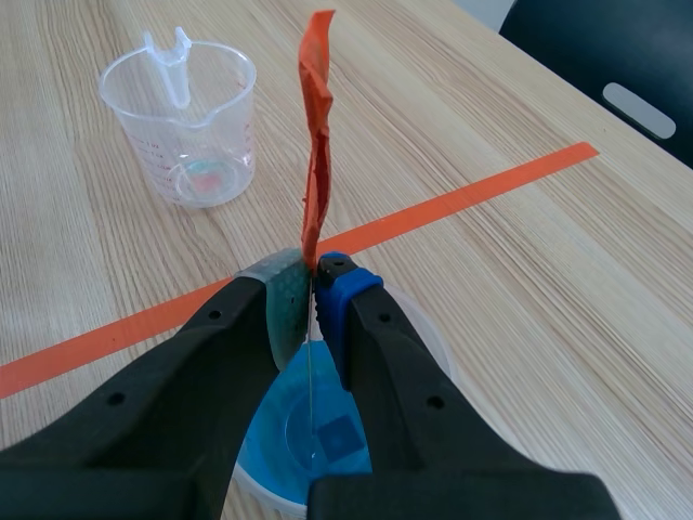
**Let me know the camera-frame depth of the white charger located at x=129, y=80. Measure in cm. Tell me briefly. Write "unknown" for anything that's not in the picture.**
unknown

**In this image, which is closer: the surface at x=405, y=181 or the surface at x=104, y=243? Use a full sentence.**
Of the surface at x=405, y=181 and the surface at x=104, y=243, nearest the camera position is the surface at x=104, y=243.

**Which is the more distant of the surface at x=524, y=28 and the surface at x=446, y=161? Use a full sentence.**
Checking the surface at x=524, y=28 against the surface at x=446, y=161, the farther from the camera turns out to be the surface at x=524, y=28.

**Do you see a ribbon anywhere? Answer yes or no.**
Yes.

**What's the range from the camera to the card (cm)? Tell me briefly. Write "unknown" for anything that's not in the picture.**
unknown

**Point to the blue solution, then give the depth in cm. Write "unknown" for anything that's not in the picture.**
x=304, y=428, 22.5 cm

